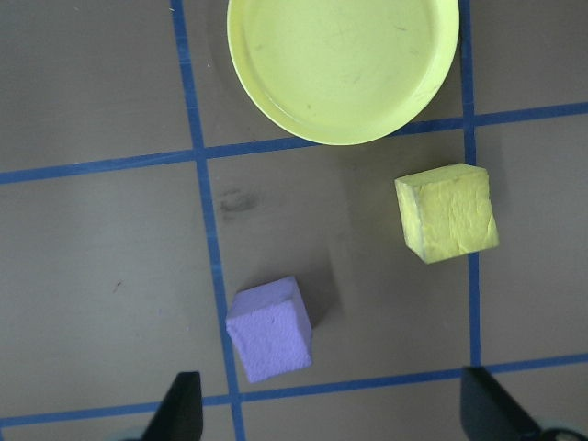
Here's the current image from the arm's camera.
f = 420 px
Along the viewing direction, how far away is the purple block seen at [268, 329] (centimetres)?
33.7
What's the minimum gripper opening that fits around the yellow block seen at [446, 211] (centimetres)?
7.5
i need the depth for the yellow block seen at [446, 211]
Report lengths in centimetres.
32.3
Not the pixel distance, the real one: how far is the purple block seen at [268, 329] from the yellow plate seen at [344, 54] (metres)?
0.234
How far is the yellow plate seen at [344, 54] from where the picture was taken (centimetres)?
35.5
